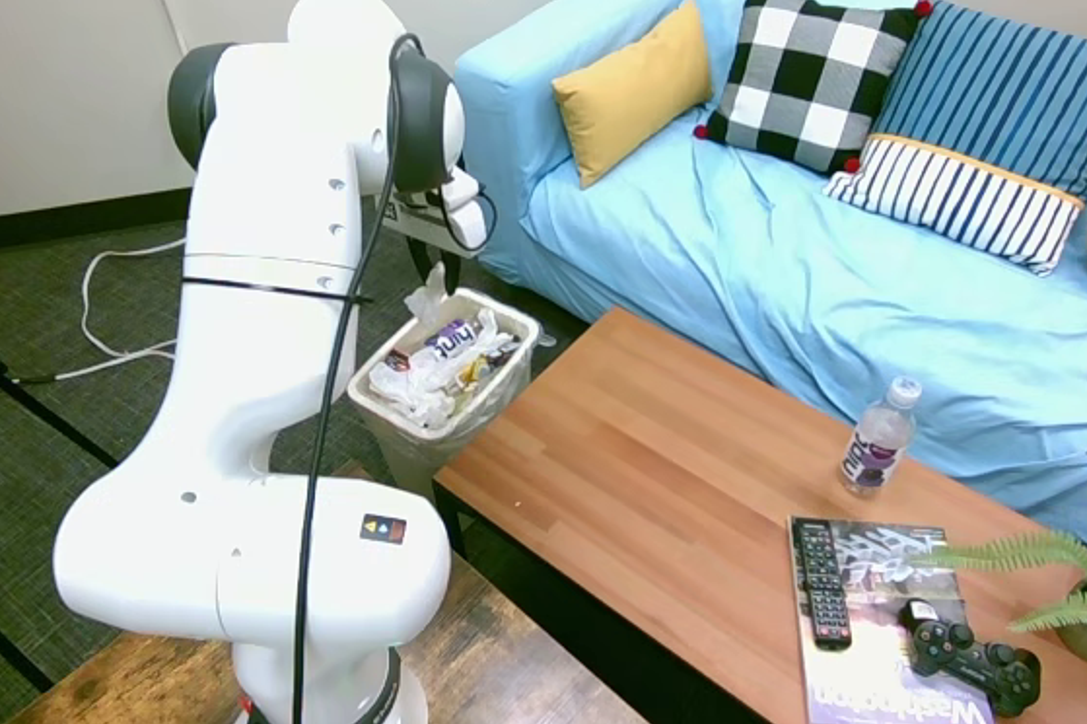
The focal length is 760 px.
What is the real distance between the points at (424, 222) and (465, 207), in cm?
8.4
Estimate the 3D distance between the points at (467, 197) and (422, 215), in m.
0.092
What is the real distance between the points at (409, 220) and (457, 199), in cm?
12.7
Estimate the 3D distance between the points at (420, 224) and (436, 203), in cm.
8.7
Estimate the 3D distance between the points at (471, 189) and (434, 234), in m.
0.098
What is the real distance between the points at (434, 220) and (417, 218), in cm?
3.7
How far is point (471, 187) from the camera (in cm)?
106.4
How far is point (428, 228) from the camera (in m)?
1.121
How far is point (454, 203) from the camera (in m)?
1.044
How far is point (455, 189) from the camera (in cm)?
105.4
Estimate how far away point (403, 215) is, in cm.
114.3
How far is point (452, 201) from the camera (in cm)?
104.2
